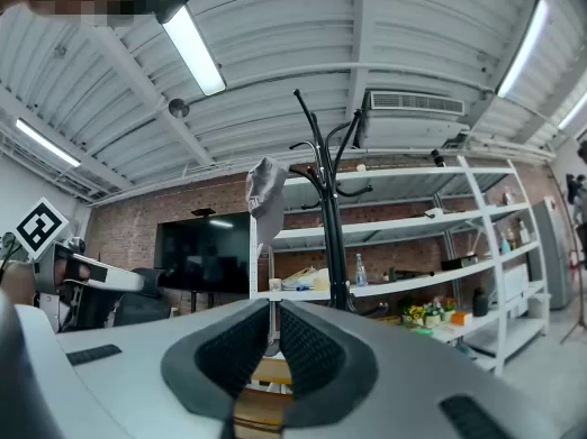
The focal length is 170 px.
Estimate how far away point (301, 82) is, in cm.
144.3
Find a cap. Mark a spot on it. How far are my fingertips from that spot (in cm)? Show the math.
Where the fingertips would meet: pixel (262, 298), depth ≈ 10.7 cm
Cap: pixel (267, 188), depth ≈ 47.6 cm
Forward = object depth - fingertip depth = 47.6 - 10.7 = 36.9 cm
Right of the fingertips ≈ -0.9 cm
Down from the fingertips ≈ -14.1 cm
Straight-line distance = √(forward² + right² + down²) = √(36.9² + (-0.9)² + (-14.1)²) = 39.5 cm
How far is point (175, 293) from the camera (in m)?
1.770
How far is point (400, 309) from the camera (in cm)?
116.6
